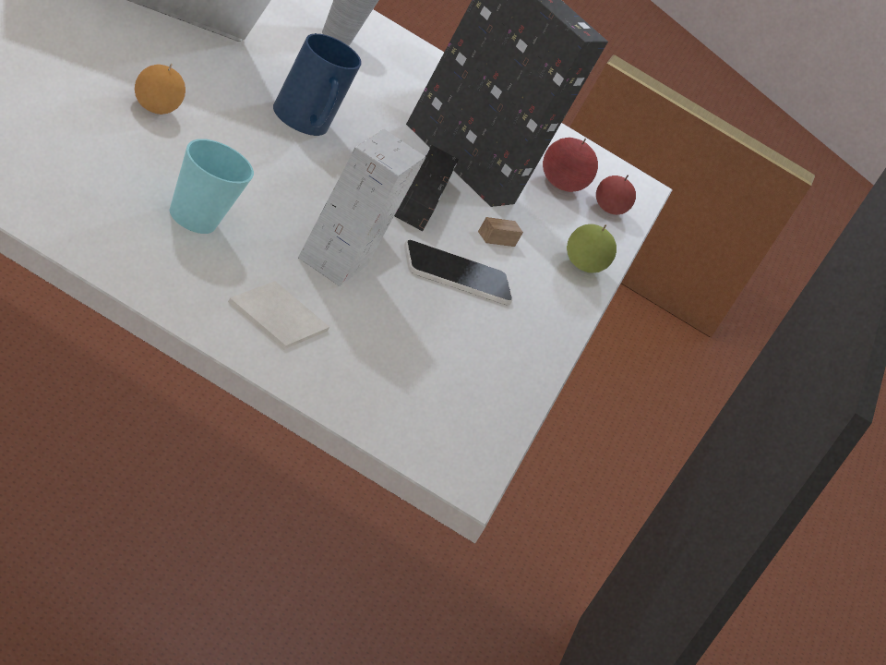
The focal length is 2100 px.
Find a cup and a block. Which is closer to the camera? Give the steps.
Cup: at (209, 185), depth ~ 255.2 cm
Block: at (500, 232), depth ~ 292.6 cm
Compare the depths: 255.2 < 292.6
Closer to the camera: cup
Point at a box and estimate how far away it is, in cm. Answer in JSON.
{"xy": [426, 188], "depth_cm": 289.3}
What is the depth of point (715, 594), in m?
2.384
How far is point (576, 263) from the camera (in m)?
2.973
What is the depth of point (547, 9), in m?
2.914
